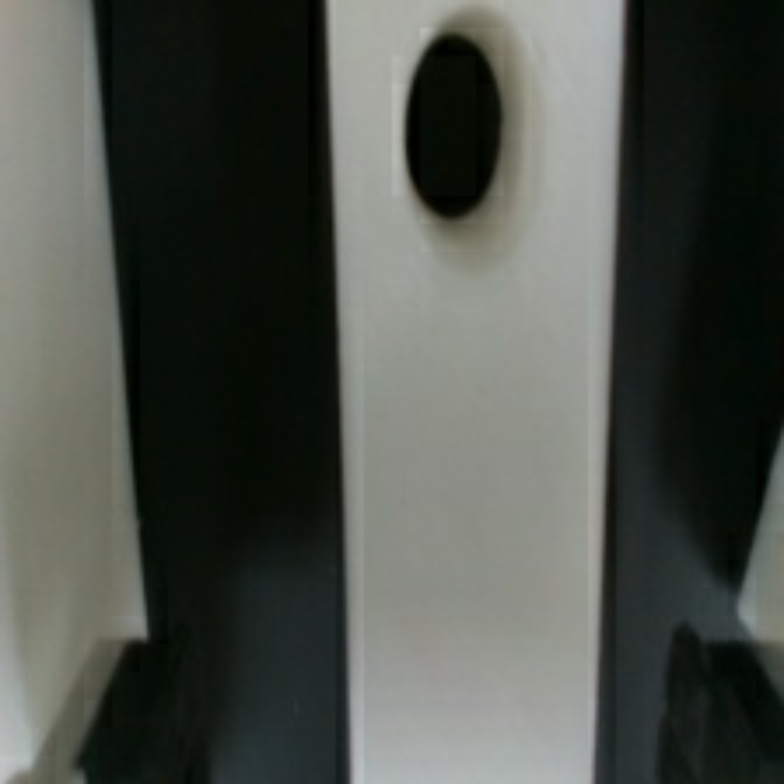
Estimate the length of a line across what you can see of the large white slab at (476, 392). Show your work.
True span ≈ 3.1 cm
Opposite edges: (344, 392), (607, 392)
Span in pixels = 607 − 344 = 263 px
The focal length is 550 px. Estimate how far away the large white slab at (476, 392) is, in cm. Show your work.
Depth = focal length × true span / span in pixels = 550 × 3.1 / 263 = 6.5 cm
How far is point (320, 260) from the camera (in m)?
0.090
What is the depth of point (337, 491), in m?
0.096
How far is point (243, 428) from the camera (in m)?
0.095
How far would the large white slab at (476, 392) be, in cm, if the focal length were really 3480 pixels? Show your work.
Depth = focal length × true span / span in pixels = 3480 × 3.1 / 263 = 41.0 cm
